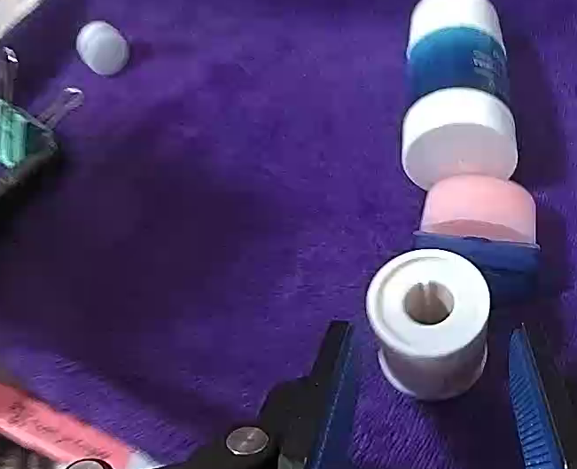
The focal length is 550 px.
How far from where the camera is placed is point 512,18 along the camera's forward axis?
195mm

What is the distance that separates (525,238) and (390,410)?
0.198ft

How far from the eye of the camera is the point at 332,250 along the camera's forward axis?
0.17 m

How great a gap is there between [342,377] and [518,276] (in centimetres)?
6.6

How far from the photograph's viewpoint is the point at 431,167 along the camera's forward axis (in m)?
0.16

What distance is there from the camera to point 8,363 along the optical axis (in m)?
0.14

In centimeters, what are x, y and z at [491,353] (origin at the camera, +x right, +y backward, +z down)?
(5.5, -14.1, 3.4)

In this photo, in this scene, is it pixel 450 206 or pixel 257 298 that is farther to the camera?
pixel 257 298

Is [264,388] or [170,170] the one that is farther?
[170,170]

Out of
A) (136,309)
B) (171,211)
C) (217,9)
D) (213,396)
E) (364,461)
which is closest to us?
(364,461)

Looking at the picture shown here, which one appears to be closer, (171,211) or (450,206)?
(450,206)

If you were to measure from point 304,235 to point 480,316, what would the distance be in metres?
0.08

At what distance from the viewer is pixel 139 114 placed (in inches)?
9.38

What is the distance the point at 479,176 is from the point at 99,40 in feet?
0.66

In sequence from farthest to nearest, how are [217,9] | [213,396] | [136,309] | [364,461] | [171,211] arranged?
[217,9] > [171,211] > [136,309] > [213,396] > [364,461]

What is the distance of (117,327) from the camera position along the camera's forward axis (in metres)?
0.18

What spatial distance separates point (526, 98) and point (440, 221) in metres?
0.08

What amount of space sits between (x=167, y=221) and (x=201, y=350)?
5.4cm

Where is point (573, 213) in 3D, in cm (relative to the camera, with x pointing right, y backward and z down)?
(9.0, -15.7, -0.6)

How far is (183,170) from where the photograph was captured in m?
0.21

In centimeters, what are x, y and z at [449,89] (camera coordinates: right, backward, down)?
(4.7, -15.4, -4.3)

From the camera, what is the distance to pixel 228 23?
0.26 meters

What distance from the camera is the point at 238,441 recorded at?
8.3 centimetres
